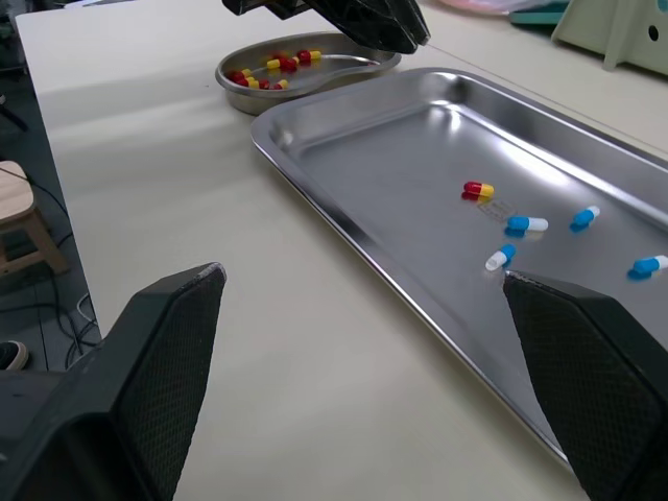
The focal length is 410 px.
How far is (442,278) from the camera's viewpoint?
0.22 m

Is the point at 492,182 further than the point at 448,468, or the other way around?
the point at 492,182

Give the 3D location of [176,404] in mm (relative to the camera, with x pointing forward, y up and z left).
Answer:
(71, -26, 28)

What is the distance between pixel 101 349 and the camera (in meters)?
0.06

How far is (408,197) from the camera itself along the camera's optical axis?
266 millimetres

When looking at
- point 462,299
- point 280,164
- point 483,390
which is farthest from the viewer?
point 280,164

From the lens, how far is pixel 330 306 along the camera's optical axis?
0.20 meters

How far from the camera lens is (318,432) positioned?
0.526 feet

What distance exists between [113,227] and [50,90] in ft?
0.77

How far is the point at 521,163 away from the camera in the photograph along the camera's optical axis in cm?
29.4

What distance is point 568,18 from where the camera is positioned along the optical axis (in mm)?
438

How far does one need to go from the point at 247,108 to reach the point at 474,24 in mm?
350

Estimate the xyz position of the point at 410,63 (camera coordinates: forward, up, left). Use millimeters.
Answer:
(417, 195, -77)

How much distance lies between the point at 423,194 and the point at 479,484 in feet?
0.57

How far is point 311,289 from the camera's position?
21.2 cm

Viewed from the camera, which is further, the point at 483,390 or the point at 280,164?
the point at 280,164

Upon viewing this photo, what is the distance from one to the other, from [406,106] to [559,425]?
30.9 cm

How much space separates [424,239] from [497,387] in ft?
0.35

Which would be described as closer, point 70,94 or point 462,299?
point 462,299

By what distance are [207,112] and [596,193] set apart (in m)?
0.30

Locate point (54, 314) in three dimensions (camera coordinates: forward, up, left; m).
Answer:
(1.103, -0.167, 0.766)

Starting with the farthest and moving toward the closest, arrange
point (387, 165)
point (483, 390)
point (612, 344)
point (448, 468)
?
point (387, 165), point (483, 390), point (448, 468), point (612, 344)

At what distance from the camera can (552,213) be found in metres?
0.26
